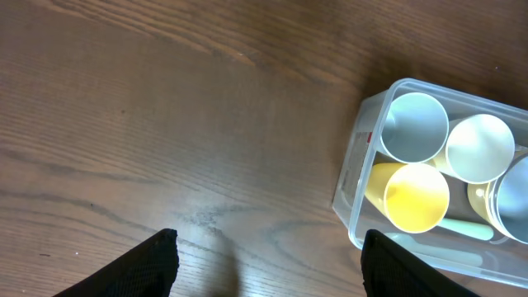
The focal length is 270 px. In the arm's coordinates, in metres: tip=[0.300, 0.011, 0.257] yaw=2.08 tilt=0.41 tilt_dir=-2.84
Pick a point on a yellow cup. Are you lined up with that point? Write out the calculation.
Yellow cup: pixel (407, 189)
Going straight down, the gripper lands at: (247, 162)
Offset right in the image ≈ 0.192 m
Offset up in the image ≈ -0.026 m
Image right, in the arm's axes = (cos(yaw), sin(yaw)) = (cos(2.08), sin(2.08)) = (-0.487, 0.873)
Image up, in the arm's axes = (-sin(yaw), cos(yaw)) = (-0.873, -0.487)
Move = offset right * image right + offset up * image up = 0.192 * (-0.487, 0.873) + (-0.026) * (-0.873, -0.487) = (-0.071, 0.180) m
Target = tip + move = (0.300, 0.011) + (-0.071, 0.180) = (0.229, 0.191) m
Length of the move = sqrt((-0.071)^2 + 0.180^2) = 0.193 m
Lined up (within 0.02 m)? 0.193 >= 0.02, so no
